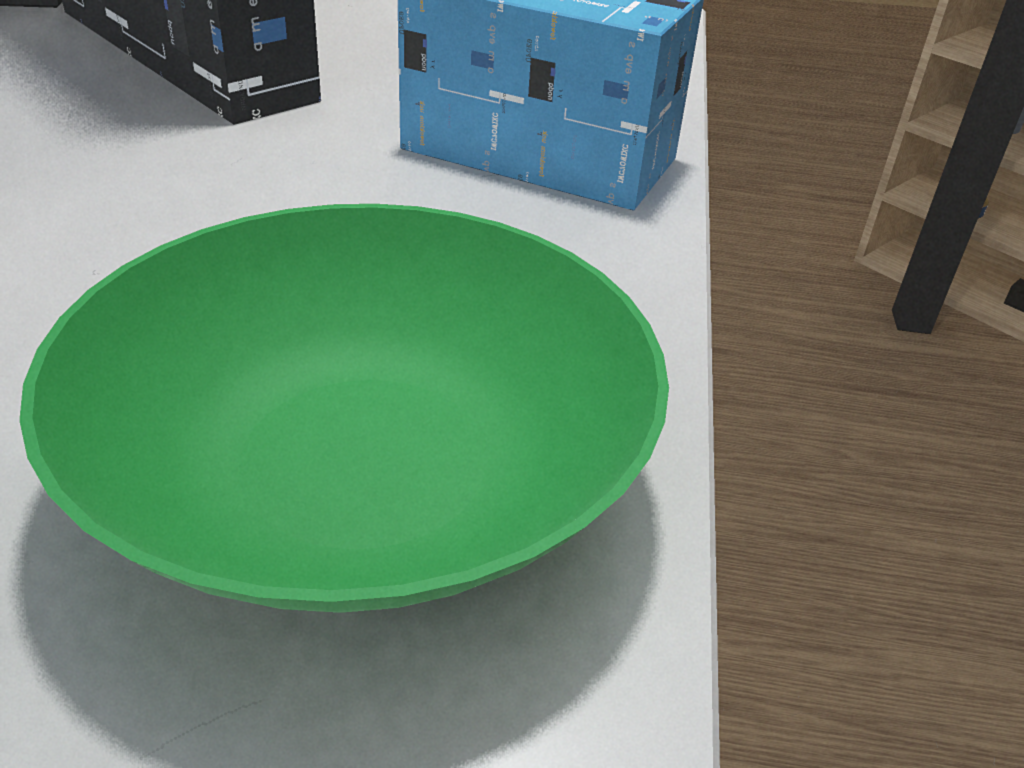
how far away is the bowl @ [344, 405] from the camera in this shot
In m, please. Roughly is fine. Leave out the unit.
0.31
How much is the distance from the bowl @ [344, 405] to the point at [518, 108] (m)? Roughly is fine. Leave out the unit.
0.19
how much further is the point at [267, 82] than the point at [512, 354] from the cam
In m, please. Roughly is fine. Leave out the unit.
0.16
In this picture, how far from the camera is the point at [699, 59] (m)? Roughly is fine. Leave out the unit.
0.59
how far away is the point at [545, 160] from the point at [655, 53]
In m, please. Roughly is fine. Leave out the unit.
0.07
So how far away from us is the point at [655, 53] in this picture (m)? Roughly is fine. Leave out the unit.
0.39
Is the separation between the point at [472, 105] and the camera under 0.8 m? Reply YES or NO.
YES
